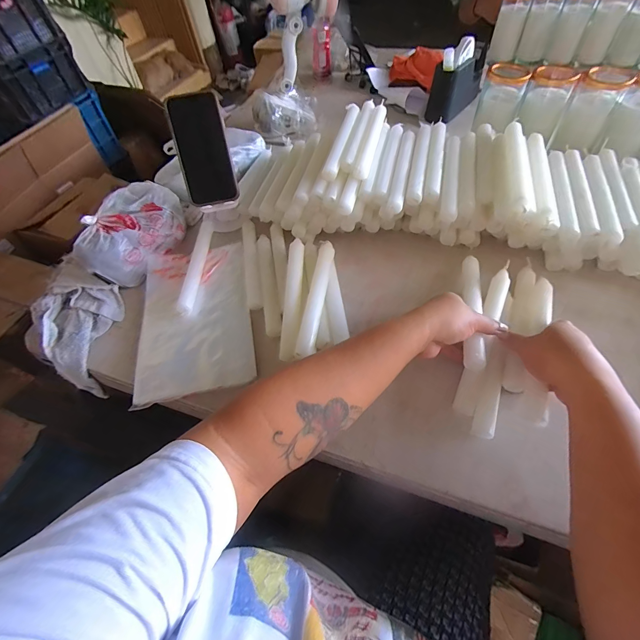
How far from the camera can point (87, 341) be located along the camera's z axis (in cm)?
47.8

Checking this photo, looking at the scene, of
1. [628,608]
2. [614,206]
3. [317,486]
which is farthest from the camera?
[317,486]

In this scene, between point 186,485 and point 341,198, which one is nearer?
point 186,485

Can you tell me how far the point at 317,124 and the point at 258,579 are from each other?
86.3 cm

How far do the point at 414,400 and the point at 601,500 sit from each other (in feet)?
0.58

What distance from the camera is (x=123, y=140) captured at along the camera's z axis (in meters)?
2.17

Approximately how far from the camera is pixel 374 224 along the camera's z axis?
528 mm

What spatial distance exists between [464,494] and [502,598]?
564mm

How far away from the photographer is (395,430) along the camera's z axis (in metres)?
0.38

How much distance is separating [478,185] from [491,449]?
350 millimetres

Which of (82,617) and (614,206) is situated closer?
(82,617)

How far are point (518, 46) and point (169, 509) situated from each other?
50.74 inches

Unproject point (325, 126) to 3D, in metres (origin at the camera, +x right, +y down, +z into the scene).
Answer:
(0.014, -0.462, 0.797)

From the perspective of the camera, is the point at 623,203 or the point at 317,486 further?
the point at 317,486

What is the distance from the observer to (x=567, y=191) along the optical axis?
46.2 cm

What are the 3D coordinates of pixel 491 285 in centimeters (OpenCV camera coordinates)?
(22.6, -4.6, 43.7)

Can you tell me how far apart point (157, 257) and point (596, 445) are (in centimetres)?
59.6

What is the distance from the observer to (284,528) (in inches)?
31.56

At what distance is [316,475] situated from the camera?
2.755ft

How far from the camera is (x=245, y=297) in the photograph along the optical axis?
0.50 meters

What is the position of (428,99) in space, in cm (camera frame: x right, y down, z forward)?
(25.2, -51.1, 77.0)

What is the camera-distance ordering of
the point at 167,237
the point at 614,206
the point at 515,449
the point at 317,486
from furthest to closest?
the point at 317,486 > the point at 167,237 > the point at 614,206 > the point at 515,449

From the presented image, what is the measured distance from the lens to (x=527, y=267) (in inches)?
18.83
